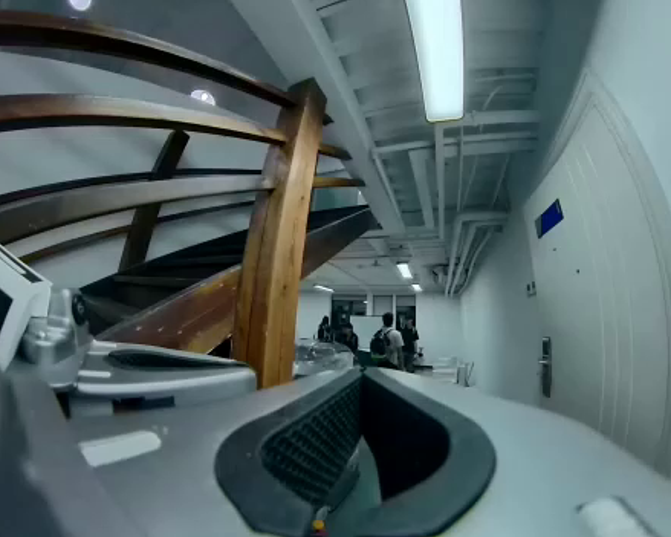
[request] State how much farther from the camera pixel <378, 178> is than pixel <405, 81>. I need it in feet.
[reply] About 2.1 feet
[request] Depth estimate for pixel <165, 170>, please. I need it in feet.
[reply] About 5.0 feet
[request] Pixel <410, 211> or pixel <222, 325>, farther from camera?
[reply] Pixel <410, 211>
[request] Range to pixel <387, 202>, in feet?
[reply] About 6.7 feet
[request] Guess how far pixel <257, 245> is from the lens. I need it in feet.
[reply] About 2.5 feet
